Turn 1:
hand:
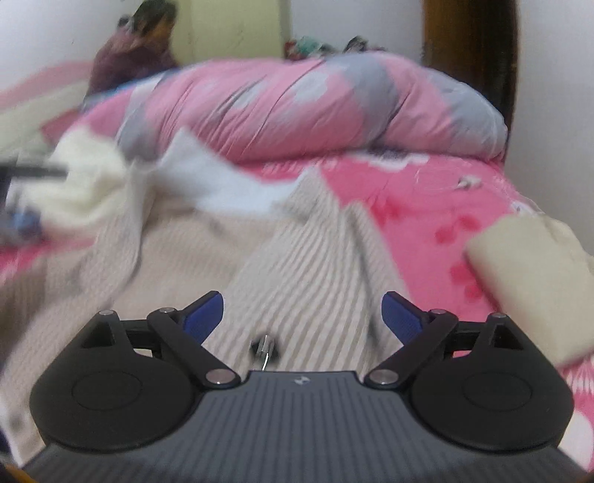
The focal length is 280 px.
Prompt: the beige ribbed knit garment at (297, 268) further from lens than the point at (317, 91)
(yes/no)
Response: No

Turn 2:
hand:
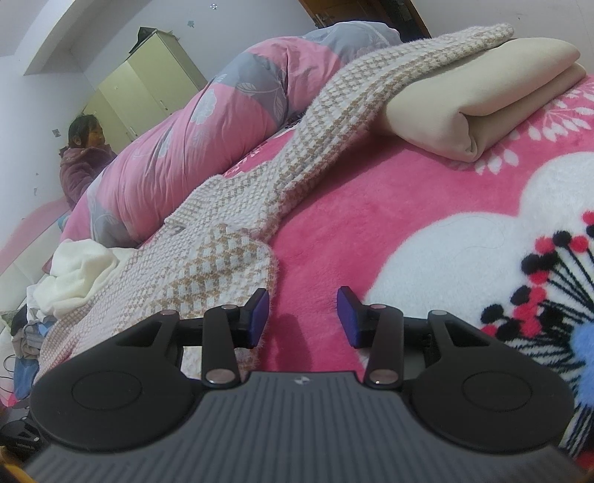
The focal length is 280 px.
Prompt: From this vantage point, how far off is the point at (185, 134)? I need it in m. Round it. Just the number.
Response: 0.65

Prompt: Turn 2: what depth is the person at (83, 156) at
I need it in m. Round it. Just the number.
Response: 0.94

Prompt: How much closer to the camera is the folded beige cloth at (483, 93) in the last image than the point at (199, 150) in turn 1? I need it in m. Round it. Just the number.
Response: 0.37

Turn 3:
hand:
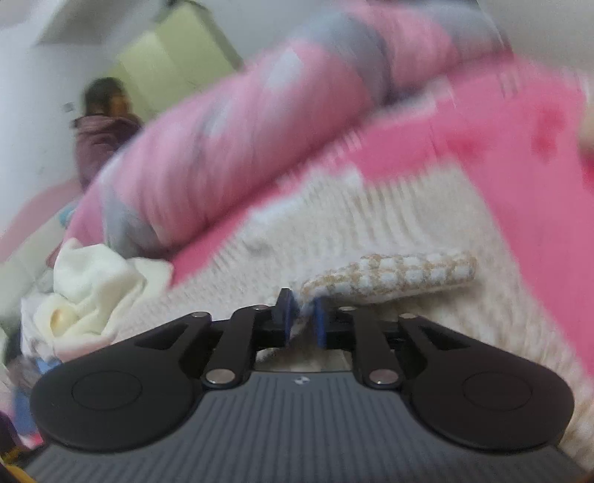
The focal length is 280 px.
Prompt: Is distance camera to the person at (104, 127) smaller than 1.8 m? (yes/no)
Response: Yes

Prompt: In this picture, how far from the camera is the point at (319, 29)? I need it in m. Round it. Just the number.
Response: 0.43

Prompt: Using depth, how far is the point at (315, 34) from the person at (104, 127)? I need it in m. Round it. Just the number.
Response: 0.88

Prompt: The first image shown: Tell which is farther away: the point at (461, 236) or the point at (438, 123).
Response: point at (438, 123)

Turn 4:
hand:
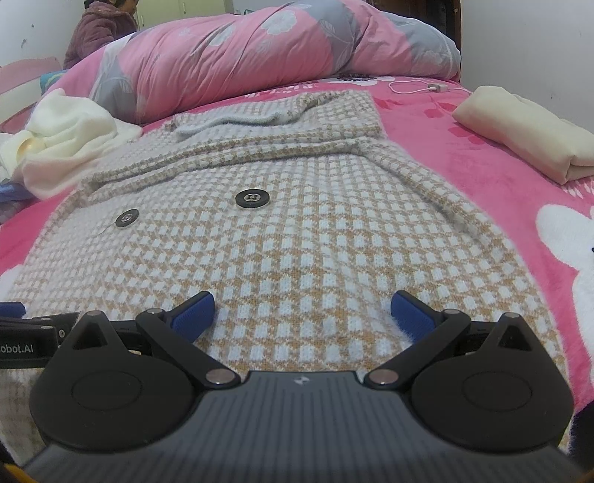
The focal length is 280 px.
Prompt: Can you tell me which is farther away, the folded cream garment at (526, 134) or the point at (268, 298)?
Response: folded cream garment at (526, 134)

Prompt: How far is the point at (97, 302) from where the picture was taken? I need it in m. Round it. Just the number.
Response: 0.14

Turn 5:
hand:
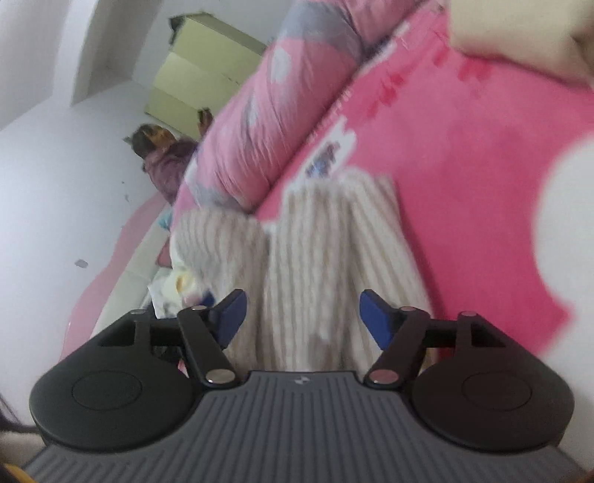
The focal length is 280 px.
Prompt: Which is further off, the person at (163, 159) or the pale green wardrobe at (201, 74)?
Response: pale green wardrobe

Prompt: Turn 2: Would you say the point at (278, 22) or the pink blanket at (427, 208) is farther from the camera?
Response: point at (278, 22)

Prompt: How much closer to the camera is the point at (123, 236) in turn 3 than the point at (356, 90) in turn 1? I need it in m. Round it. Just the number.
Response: 0.12

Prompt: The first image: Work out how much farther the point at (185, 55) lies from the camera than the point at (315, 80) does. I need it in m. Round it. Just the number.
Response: 1.27

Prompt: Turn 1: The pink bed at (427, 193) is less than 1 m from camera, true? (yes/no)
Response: Yes

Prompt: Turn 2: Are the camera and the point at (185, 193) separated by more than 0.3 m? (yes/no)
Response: Yes

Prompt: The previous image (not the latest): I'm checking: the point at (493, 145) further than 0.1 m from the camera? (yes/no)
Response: Yes

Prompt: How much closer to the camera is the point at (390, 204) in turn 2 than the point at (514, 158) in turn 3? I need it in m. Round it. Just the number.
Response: 0.04

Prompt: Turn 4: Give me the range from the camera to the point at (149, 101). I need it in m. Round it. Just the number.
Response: 0.53

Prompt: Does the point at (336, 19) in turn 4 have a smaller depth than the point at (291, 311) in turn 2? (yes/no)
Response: No

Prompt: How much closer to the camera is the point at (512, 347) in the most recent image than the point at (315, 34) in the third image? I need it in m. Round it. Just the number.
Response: 0.37

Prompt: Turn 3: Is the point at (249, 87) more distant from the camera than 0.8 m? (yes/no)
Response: No

